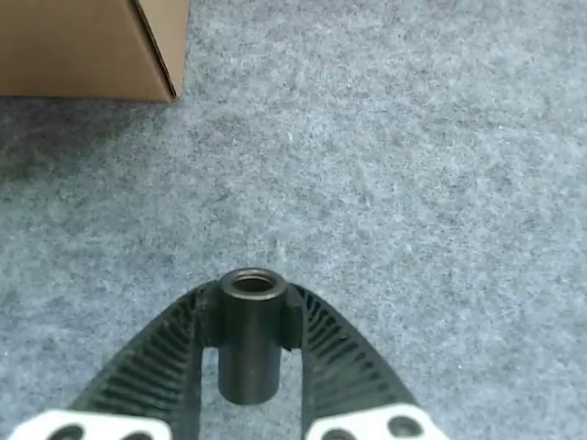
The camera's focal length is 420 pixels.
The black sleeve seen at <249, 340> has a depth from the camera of 0.112 m.
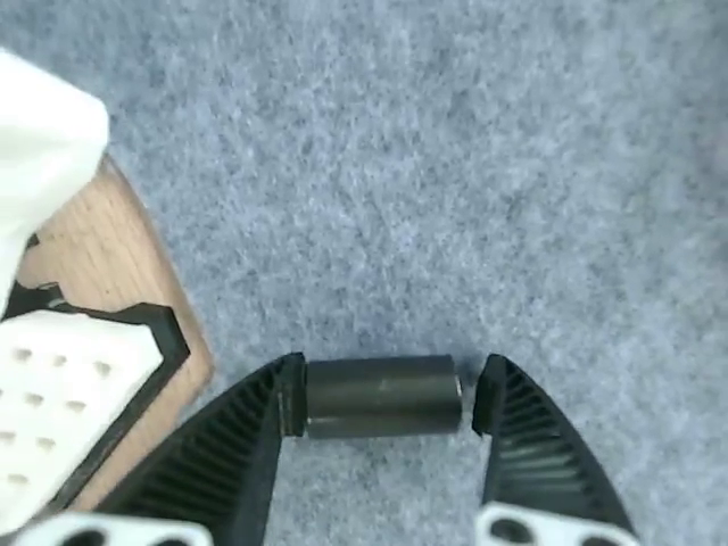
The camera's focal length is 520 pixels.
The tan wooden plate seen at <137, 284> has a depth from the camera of 0.127 m.
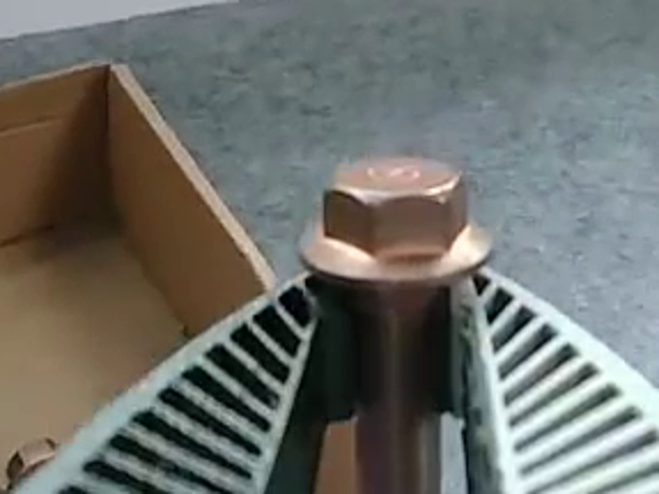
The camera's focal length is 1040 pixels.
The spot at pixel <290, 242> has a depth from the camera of 0.375 m.
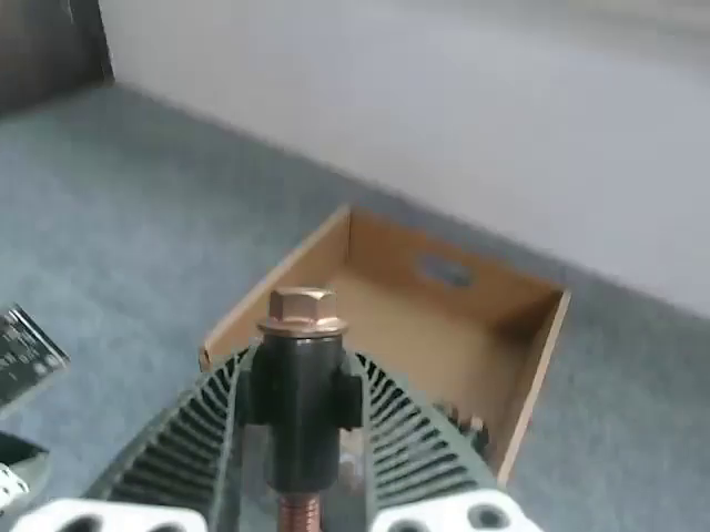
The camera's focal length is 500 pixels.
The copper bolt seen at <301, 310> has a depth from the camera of 0.115 m.
